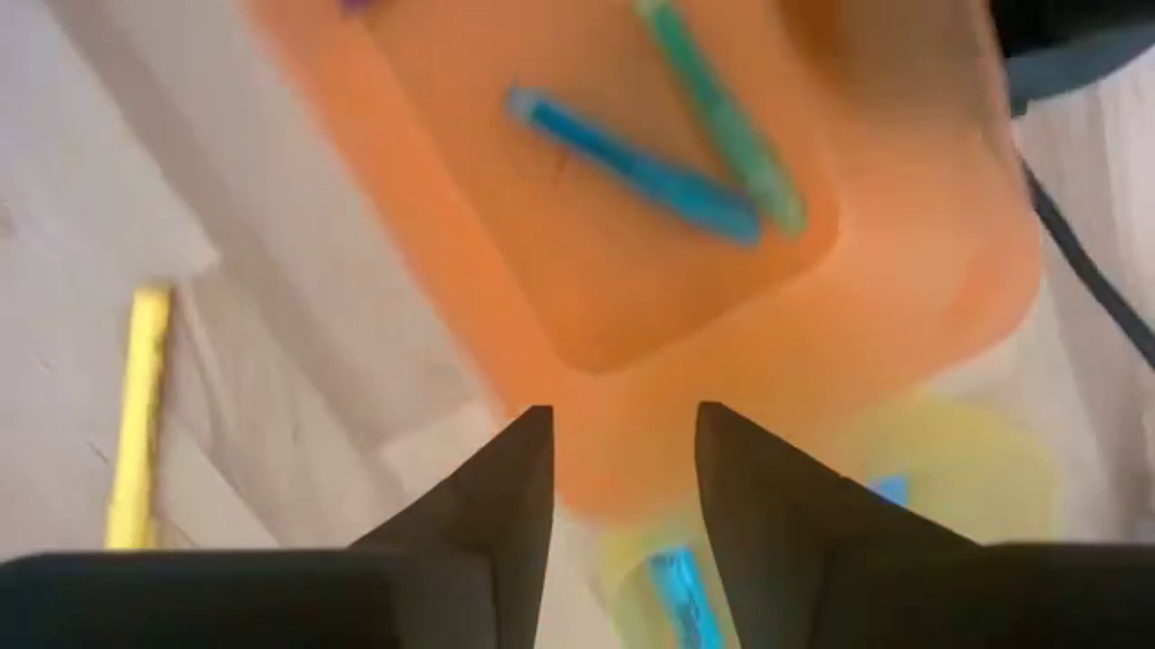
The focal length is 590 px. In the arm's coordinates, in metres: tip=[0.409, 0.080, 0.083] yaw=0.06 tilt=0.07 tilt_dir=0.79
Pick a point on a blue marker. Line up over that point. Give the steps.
Blue marker: pixel (632, 164)
Spot straight below the gripper: (590, 301)
Offset right in the image: about 0.012 m
Offset up in the image: about 0.044 m
Image right, in the arm's axes = (cos(yaw), sin(yaw)) = (cos(0.06), sin(0.06)) = (0.998, 0.060)
Image up, in the arm's axes = (-sin(yaw), cos(yaw)) = (-0.060, 0.998)
Move = offset right * image right + offset up * image up = 0.012 * (0.998, 0.060) + 0.044 * (-0.060, 0.998) = (0.009, 0.045) m
Target = tip + move = (0.409, 0.080) + (0.009, 0.045) = (0.418, 0.125) m
Distance to move = sqrt(0.009^2 + 0.045^2) = 0.046 m
Lined up before the move (within 0.02 m)? 0.046 >= 0.02, so no
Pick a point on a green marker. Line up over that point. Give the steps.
Green marker: pixel (722, 112)
Spot straight below the gripper: (590, 301)
Offset right in the image: about 0.040 m
Offset up in the image: about 0.060 m
Image right, in the arm's axes = (cos(yaw), sin(yaw)) = (cos(0.06), sin(0.06)) = (0.998, 0.060)
Image up, in the arm's axes = (-sin(yaw), cos(yaw)) = (-0.060, 0.998)
Move = offset right * image right + offset up * image up = 0.040 * (0.998, 0.060) + 0.060 * (-0.060, 0.998) = (0.036, 0.062) m
Target = tip + move = (0.409, 0.080) + (0.036, 0.062) = (0.445, 0.142) m
Distance to move = sqrt(0.036^2 + 0.062^2) = 0.072 m
Lined up before the move (within 0.02 m)? 0.072 >= 0.02, so no
